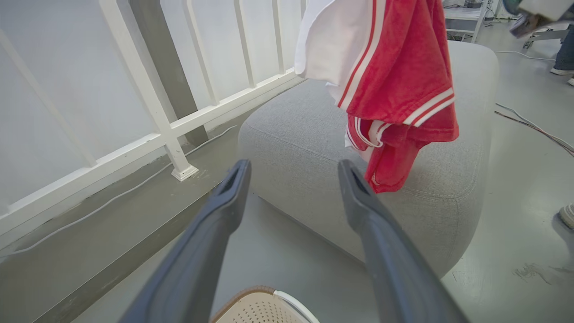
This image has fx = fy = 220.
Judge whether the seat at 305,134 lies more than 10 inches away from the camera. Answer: Yes
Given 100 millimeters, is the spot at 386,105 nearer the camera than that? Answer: No
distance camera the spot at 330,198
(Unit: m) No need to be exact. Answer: Estimated at 0.44 meters.
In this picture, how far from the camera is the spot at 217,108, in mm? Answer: 813 millimeters.
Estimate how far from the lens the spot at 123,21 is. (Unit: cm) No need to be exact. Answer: Around 51 centimeters.
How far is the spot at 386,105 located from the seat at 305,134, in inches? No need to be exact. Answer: About 10 inches apart.
